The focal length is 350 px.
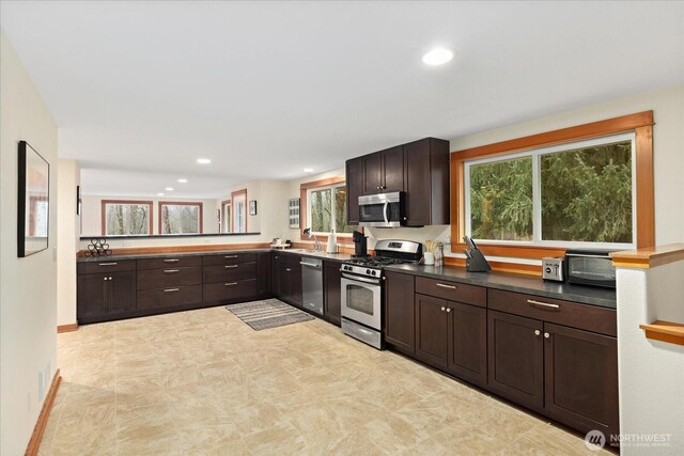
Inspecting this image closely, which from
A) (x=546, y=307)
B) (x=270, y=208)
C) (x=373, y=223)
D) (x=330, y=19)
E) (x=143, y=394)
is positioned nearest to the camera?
(x=330, y=19)

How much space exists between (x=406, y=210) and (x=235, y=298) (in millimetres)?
3420

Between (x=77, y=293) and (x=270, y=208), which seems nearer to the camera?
(x=77, y=293)

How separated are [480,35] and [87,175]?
22.5ft

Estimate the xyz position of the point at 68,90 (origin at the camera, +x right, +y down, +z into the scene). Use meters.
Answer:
(-1.83, -0.92, 2.36)

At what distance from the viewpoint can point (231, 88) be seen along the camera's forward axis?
2.34 m

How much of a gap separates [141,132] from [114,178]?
4102mm

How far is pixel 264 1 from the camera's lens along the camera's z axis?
4.67 ft

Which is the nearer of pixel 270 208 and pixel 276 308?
pixel 276 308

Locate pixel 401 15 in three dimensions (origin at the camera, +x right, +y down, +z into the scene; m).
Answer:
(0.26, -0.93, 1.54)

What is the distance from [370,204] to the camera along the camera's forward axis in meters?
4.35

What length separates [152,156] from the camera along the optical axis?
4551 millimetres

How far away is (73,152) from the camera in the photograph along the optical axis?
419 centimetres

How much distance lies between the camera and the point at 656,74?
2.15m

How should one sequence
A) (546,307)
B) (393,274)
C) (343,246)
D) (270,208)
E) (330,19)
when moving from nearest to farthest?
1. (330,19)
2. (546,307)
3. (393,274)
4. (343,246)
5. (270,208)

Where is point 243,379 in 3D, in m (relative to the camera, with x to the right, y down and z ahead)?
(-0.85, 1.31, 3.03)

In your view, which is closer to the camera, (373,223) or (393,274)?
(393,274)

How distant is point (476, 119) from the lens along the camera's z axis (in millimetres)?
3076

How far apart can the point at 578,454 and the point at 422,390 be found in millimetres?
1057

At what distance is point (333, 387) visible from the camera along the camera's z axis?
288 centimetres

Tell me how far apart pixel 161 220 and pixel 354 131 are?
9251 millimetres

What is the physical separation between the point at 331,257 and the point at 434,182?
178 centimetres

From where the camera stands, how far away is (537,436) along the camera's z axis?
2193 millimetres
